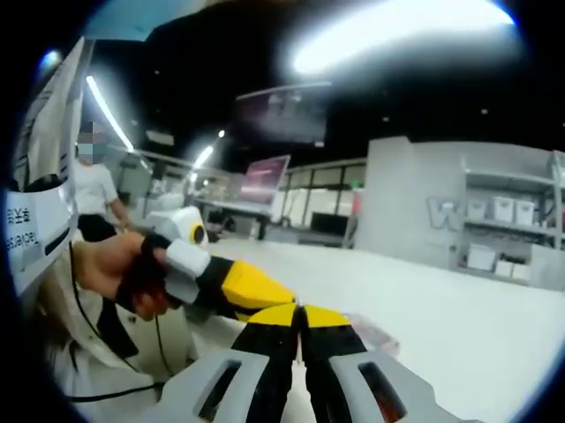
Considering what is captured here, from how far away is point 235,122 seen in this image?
0.927 metres

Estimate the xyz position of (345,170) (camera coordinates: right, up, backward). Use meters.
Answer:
(1.219, 1.105, -4.195)

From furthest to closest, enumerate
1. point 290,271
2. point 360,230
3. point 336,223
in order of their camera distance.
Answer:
point 336,223 → point 360,230 → point 290,271

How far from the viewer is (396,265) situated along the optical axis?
0.775 m

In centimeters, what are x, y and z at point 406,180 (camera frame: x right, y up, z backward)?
(188.3, 62.2, -267.7)

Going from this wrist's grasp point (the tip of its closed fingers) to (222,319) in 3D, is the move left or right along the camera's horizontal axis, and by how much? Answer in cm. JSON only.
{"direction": "left", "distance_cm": 8.4}

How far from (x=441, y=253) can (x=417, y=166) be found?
1475 millimetres

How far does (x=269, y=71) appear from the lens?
6.907 ft

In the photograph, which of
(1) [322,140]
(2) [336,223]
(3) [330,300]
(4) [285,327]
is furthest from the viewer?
(2) [336,223]

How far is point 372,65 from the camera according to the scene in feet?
5.616

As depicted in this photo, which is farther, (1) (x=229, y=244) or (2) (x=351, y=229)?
(2) (x=351, y=229)

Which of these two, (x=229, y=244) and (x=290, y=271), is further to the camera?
(x=229, y=244)

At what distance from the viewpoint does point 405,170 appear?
270.7 centimetres

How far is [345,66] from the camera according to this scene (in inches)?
72.92

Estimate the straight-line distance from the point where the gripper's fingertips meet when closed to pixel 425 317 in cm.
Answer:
25.1

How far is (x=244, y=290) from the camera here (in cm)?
10.7

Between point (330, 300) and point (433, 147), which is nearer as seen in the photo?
point (330, 300)

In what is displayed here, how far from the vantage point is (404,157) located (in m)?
2.736

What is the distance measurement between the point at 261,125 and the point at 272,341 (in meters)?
0.946

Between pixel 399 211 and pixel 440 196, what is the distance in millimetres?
749

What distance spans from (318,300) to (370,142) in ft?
12.599

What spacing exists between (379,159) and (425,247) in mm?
1828

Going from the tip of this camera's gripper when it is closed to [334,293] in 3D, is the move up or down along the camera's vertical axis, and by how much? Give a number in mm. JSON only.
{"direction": "down", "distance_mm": 84}

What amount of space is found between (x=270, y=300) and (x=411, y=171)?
3.302m

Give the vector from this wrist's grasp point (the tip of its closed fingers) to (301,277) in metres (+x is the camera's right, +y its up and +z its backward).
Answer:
(0.005, -0.072, -0.254)

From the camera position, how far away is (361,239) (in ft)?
10.566

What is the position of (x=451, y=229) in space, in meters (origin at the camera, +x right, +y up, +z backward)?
(2.247, -0.175, -1.958)
